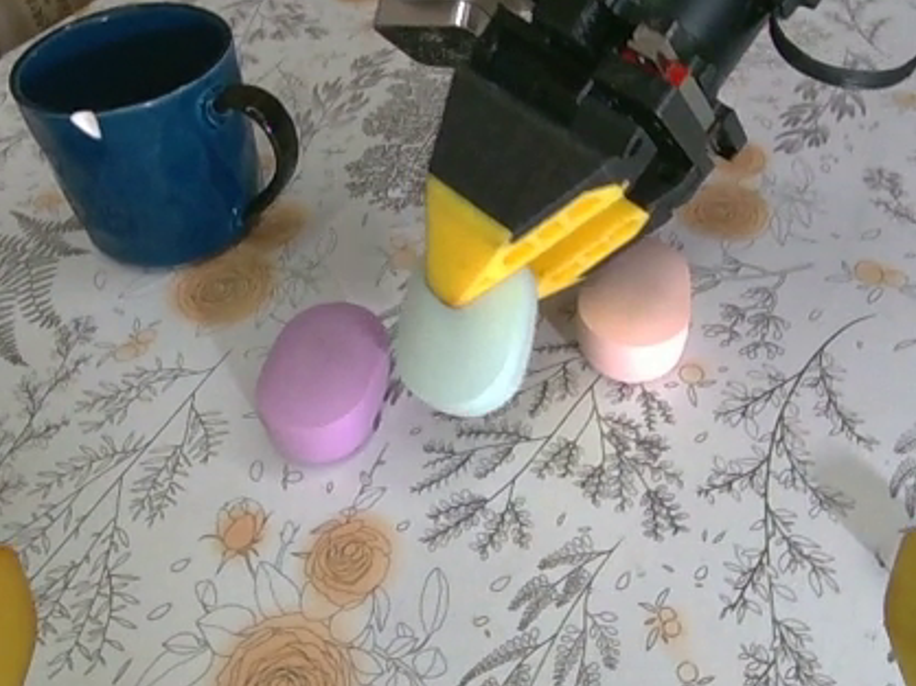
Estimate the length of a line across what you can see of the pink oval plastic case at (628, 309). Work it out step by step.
Actual size: about 4.0 cm
Edge pixels: (577, 309), (691, 309)
Size in the image = 691 - 577 = 114 px
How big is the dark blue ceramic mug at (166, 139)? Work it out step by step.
Actual size: about 11.7 cm
Edge pixels: (99, 12), (225, 248)
Size in the image = sqrt((225 - 99)^2 + (248 - 12)^2) = 268 px
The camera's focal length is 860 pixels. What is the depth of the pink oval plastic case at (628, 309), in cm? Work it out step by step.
Distance = focal length * actual size / size in the image = 860 * 4.0 / 114 = 30.2 cm
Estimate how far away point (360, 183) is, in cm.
41.2
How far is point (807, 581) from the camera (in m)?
0.25
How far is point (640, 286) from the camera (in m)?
0.31
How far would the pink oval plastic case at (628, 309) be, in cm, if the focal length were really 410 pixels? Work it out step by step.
Distance = focal length * actual size / size in the image = 410 * 4.0 / 114 = 14.4 cm
